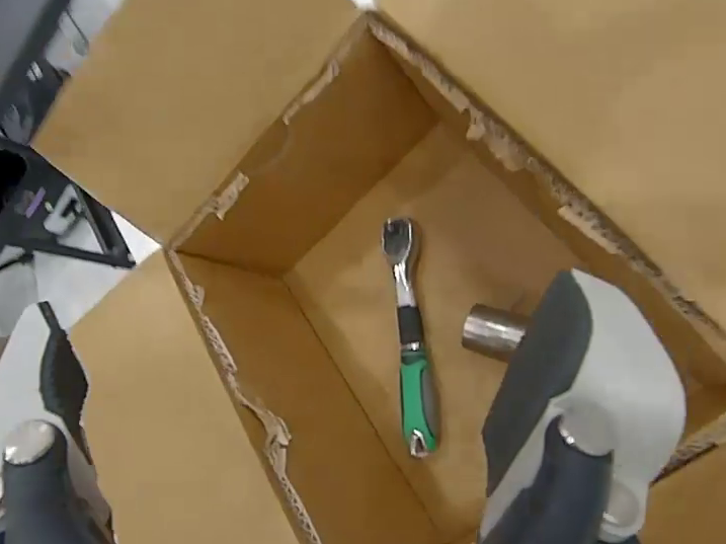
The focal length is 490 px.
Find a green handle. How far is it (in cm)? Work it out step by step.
Position in the image: (417, 382)
Opposite edges: (413, 351), (423, 456)
Apparent size = sqrt((423 - 413)^2 + (456 - 351)^2) = 105 px
Physical size ≈ 8.1 cm
Depth = focal length * physical size / apparent size = 490 * 8.1 / 105 = 37.8 cm
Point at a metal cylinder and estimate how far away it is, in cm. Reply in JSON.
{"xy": [494, 333], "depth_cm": 35.6}
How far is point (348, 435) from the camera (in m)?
0.392
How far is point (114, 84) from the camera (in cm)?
33.3
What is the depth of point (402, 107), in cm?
40.3
